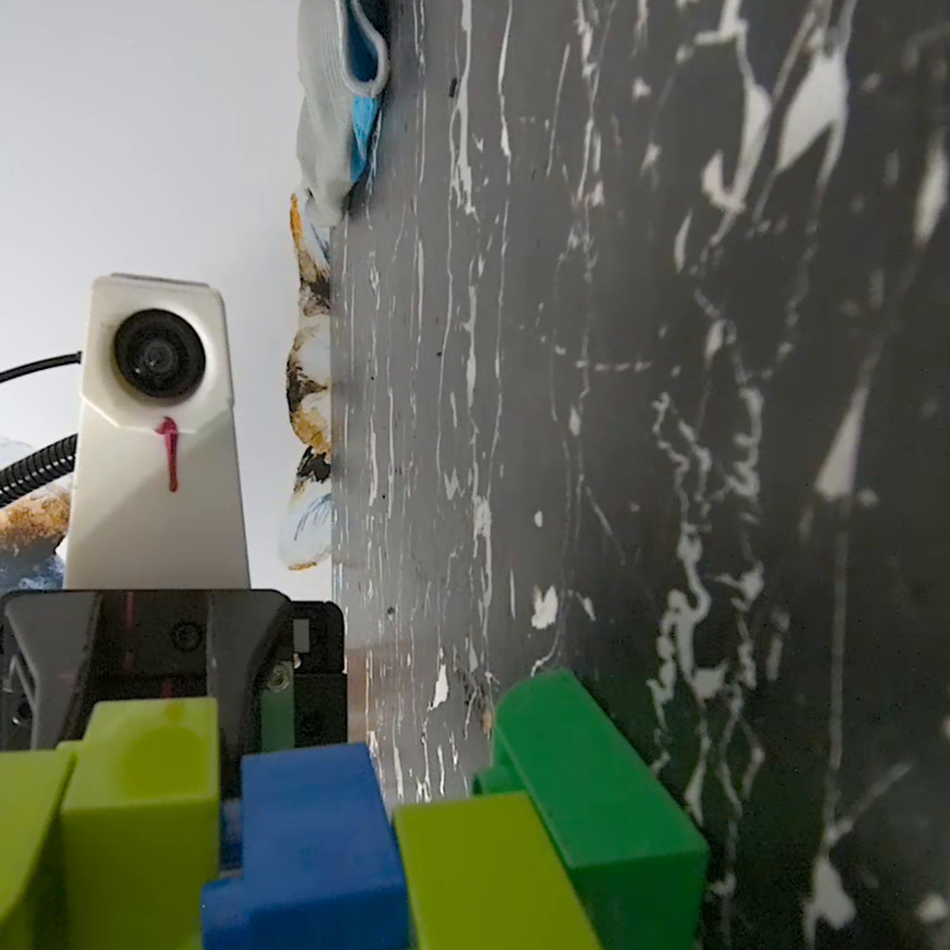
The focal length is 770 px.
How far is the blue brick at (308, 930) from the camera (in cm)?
8.3
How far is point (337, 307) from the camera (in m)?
0.51
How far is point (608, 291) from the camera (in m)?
0.11
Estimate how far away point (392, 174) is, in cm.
27.4
